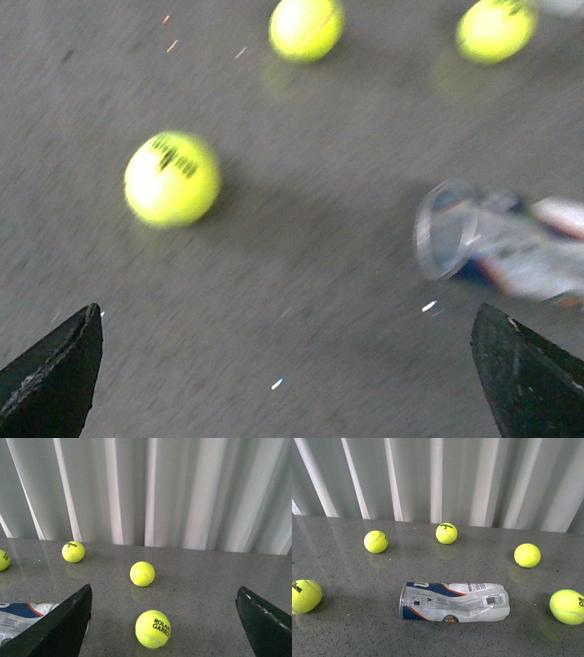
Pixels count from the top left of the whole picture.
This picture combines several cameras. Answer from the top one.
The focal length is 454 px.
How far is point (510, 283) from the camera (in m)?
0.34
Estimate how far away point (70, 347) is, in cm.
8.3
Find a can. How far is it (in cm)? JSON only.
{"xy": [515, 245], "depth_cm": 32.8}
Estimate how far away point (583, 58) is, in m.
0.55
